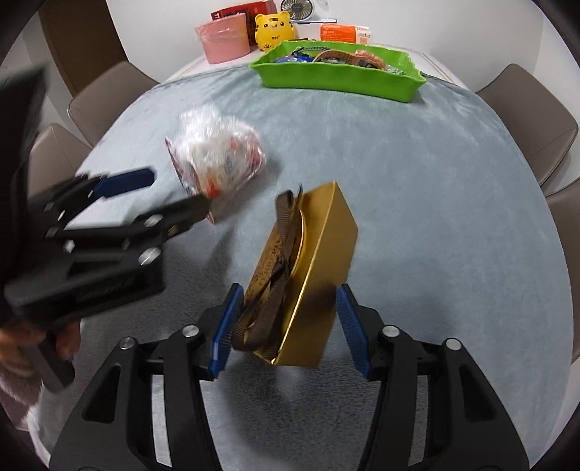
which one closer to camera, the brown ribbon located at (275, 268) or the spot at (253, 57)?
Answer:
The brown ribbon located at (275, 268) sits closer.
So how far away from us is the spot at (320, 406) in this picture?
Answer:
It's 0.102 meters away.
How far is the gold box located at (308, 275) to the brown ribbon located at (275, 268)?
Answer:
Approximately 0.017 meters.
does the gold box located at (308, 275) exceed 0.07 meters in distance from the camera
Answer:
Yes.
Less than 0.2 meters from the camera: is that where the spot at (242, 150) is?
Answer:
Yes.
